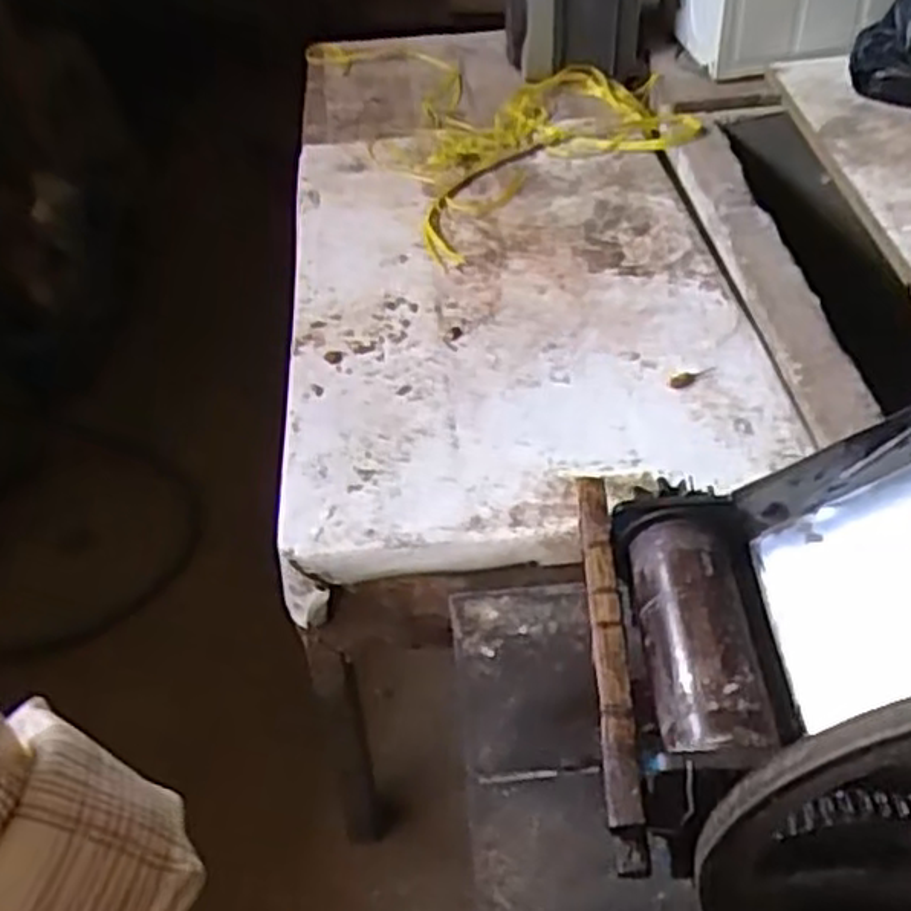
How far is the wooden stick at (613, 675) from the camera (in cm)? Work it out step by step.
Edges: (593, 478), (626, 830)
Actual size ~ 19.3 cm
Size in the image = sqrt((626 - 593)**2 + (830 - 478)**2) = 354 px
Focal length ~ 960 px
Depth = focal length * actual size / size in the image = 960 * 19.3 / 354 = 52.3 cm
